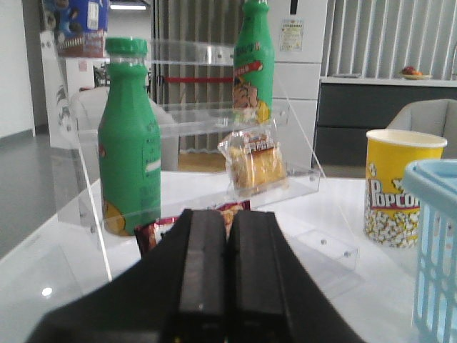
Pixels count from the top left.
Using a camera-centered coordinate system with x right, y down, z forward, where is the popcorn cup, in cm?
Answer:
[26.2, 8.4, 57.2]
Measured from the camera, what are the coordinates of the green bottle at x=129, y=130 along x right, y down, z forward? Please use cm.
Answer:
[-10.2, -2.6, 36.0]
